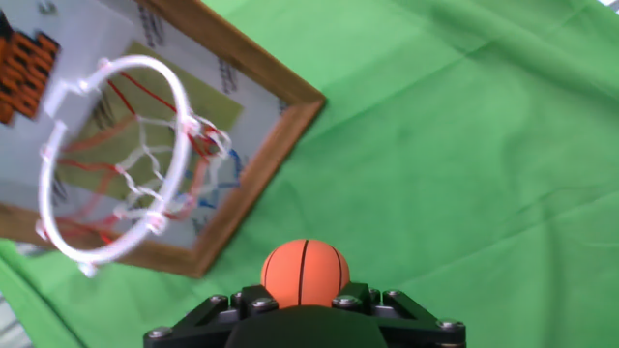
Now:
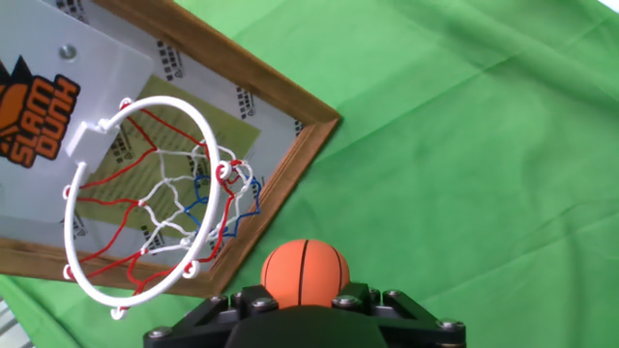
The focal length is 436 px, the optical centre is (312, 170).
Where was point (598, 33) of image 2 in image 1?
[581, 19]
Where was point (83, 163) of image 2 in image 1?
[62, 124]
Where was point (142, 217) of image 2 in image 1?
[123, 187]
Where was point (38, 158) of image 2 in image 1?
[18, 116]
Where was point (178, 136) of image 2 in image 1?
[160, 106]
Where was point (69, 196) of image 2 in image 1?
[46, 154]
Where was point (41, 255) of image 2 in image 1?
[19, 218]
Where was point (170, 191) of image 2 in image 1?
[151, 162]
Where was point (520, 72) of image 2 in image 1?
[503, 58]
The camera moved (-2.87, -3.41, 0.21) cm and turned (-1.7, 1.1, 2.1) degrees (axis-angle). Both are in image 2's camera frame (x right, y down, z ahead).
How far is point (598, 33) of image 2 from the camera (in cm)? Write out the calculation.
Match in image 1: (581, 19)
Lens distortion: small
With the camera's turn undone = (581, 19) rotated by (1.7, -1.1, -2.1) degrees = (567, -3)
Shift in y = -3 - 33 = -36 px
Pixels from centre = -3 - 170 = -173 px
Depth = (focal length × move down - pixels from centre × move ahead) / shift = (436 × (-3.41) - (-173) × 0.21) / (-36) = (-1486.76 - (-36.33)) / (-36) = -1450.43 / (-36) = 40.3 cm
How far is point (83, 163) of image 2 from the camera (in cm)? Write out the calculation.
Match in image 1: (62, 124)
Lens distortion: small
With the camera's turn undone = (62, 124) rotated by (1.7, -1.1, -2.1) degrees = (48, 120)
Shift in y = 120 - 163 = -43 px
Pixels from centre = 120 - 170 = -50 px
Depth = (focal length × move down - pixels from centre × move ahead) / shift = (436 × (-3.41) - (-50) × 0.21) / (-43) = (-1486.76 - (-10.5)) / (-43) = -1476.26 / (-43) = 34.3 cm
